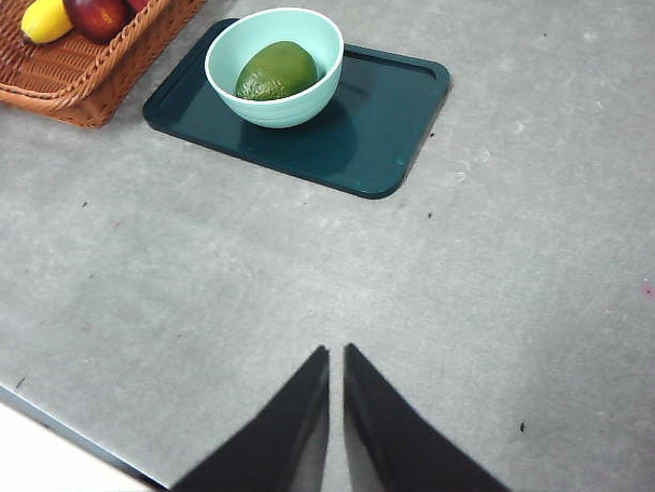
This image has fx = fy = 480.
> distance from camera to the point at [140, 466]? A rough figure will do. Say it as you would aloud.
thirty-two centimetres
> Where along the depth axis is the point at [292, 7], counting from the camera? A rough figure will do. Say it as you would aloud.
fifty-five centimetres
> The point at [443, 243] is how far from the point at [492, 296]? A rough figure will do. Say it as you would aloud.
five centimetres
